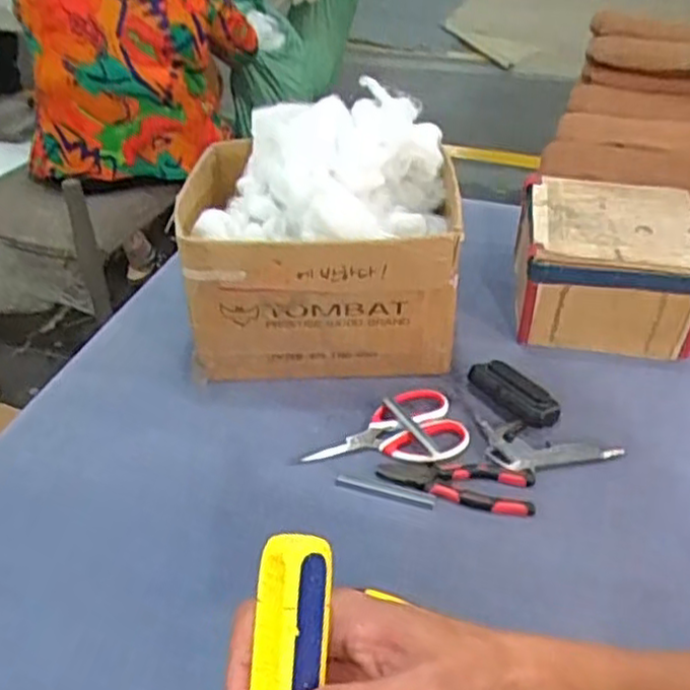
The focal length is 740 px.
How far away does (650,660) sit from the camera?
0.327 m

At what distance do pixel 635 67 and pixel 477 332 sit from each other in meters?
1.736

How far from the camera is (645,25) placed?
2485 millimetres

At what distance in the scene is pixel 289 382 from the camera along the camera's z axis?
2.843 ft

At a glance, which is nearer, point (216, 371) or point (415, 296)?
point (415, 296)

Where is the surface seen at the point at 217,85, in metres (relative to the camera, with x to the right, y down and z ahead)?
(-0.435, -0.885, 2.524)

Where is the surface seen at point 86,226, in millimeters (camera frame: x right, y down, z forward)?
(-624, -286, 1785)

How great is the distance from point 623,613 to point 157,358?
1.951ft

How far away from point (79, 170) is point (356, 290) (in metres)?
1.356

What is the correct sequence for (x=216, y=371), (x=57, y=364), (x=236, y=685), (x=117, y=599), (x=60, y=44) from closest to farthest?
(x=236, y=685)
(x=117, y=599)
(x=216, y=371)
(x=60, y=44)
(x=57, y=364)

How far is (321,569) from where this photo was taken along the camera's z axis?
0.296 metres

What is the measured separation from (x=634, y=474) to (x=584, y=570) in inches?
5.39

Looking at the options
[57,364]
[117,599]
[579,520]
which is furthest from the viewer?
[57,364]

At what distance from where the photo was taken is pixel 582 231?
88.8 cm

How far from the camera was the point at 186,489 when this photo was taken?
2.427 ft

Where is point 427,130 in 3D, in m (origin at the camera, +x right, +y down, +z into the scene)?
(0.096, -0.249, 0.858)

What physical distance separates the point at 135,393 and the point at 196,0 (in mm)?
1306

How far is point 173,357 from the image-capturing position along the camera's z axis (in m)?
0.922

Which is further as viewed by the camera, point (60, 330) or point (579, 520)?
point (60, 330)

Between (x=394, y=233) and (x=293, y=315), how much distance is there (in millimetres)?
140

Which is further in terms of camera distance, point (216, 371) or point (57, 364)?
point (57, 364)

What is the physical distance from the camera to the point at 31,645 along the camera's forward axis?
1.985 feet

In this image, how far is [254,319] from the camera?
0.814 m
